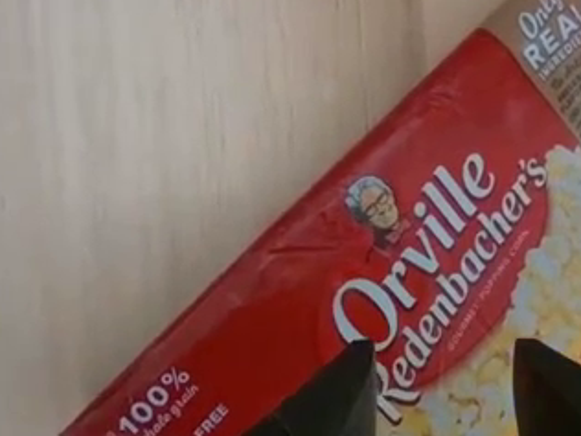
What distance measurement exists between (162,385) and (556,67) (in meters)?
0.12

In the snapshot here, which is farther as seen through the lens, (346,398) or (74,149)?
(74,149)

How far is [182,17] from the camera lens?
0.467 ft

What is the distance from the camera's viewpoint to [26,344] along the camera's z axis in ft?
0.44

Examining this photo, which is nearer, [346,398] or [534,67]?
[346,398]

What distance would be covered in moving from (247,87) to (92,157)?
0.121 feet

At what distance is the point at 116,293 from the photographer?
13.7 cm

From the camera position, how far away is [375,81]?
0.487 ft

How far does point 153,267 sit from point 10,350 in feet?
0.11

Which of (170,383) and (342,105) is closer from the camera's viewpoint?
(170,383)

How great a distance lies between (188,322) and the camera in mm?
126

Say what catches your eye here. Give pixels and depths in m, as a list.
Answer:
- popcorn bag [445,284]: 0.130 m

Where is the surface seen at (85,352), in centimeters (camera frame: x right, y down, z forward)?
(-4.3, 2.9, 13.5)

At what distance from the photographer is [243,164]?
0.14 m

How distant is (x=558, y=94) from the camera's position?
13.7 cm

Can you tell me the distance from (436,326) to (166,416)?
0.06 m

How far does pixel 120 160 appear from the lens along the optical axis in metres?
0.14

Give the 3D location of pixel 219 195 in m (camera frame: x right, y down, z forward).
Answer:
(-0.015, -0.005, 0.141)
